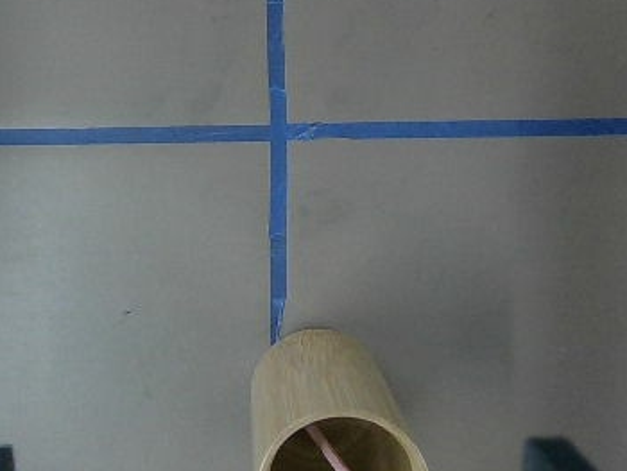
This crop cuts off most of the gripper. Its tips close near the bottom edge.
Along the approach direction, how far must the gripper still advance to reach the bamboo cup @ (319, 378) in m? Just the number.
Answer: 0.252
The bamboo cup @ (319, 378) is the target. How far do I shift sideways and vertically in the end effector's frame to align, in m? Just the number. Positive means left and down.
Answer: (-0.046, 0.081)
